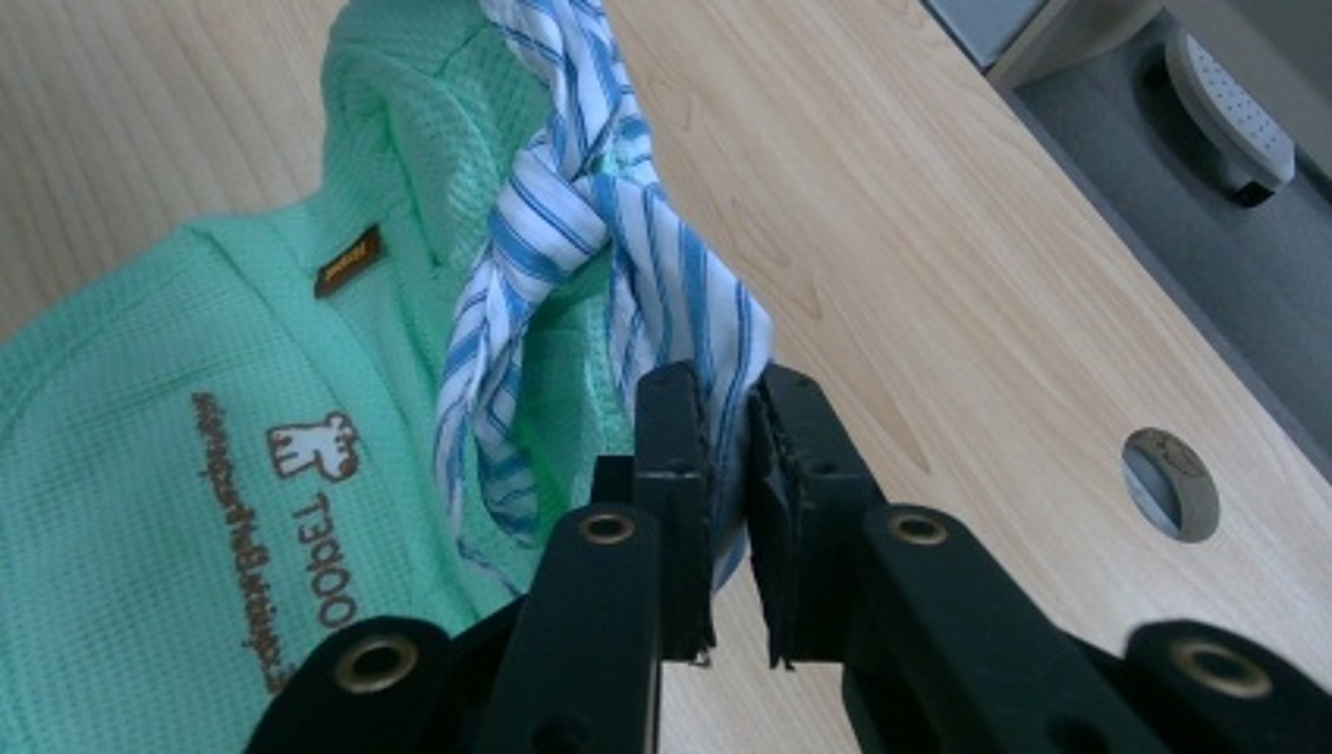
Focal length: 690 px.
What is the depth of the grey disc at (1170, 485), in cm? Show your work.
Real size ≈ 4.9 cm
Edges: (1126, 441), (1215, 530)
Size in the image = √((1215 − 1126)² + (530 − 441)²) = 126 px
Depth = focal length × real size / size in the image = 690 × 4.9 / 126 = 26.8 cm
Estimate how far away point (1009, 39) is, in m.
1.13
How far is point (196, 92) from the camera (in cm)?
23.6
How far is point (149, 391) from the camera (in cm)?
19.0
